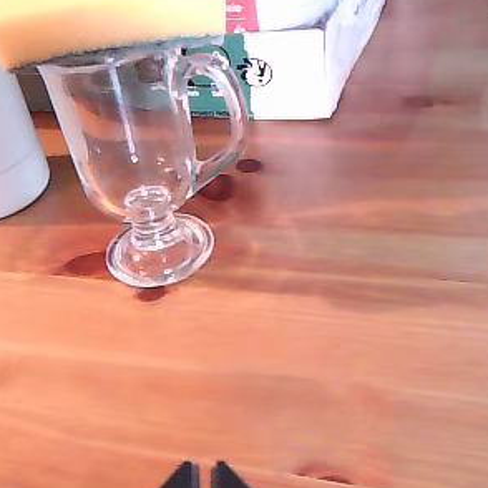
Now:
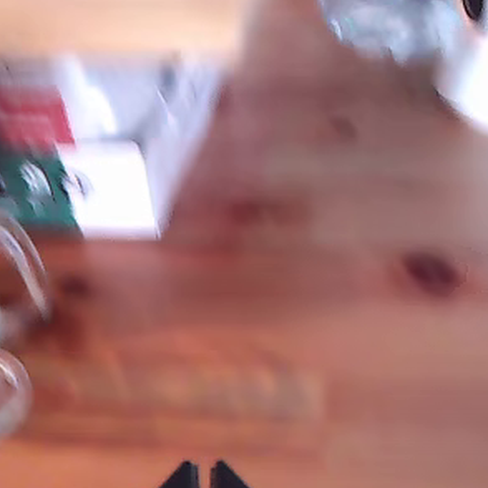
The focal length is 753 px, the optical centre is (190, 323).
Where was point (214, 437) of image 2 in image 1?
[385, 288]
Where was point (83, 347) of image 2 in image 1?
[262, 215]
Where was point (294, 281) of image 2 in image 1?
[463, 162]
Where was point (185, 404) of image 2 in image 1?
[357, 261]
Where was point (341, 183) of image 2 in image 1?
out of view
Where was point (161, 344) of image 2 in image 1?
[334, 213]
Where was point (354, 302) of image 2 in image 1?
out of view
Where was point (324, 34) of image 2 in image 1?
out of view
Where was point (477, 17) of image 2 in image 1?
out of view
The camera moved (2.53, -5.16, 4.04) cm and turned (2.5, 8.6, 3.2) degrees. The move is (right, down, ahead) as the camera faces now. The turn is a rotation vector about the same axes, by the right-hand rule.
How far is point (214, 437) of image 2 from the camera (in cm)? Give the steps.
Match in image 1: (385, 288)
Lens distortion: small
Corrected for the turn = (385, 288) rotated by (-2.5, -8.6, -3.2) degrees = (267, 314)
Parallax in y = 314 - 437 = -123 px
Pixels from centre = 314 - 323 = -9 px
Depth = (focal length · move down - pixels from centre · move ahead) / parallax = (753 · (-5.16) - (-9) · 4.04) / (-123) = (-3885.48 - (-36.36)) / (-123) = -3849.12 / (-123) = 31.3 cm
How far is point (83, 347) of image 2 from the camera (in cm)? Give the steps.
Match in image 1: (262, 215)
Lens distortion: small
Corrected for the turn = (262, 215) rotated by (-2.5, -8.6, -3.2) degrees = (143, 248)
Parallax in y = 248 - 347 = -99 px
Pixels from centre = 248 - 323 = -75 px
Depth = (focal length · move down - pixels from centre · move ahead) / parallax = (753 · (-5.16) - (-75) · 4.04) / (-99) = (-3885.48 - (-303)) / (-99) = -3582.48 / (-99) = 36.2 cm
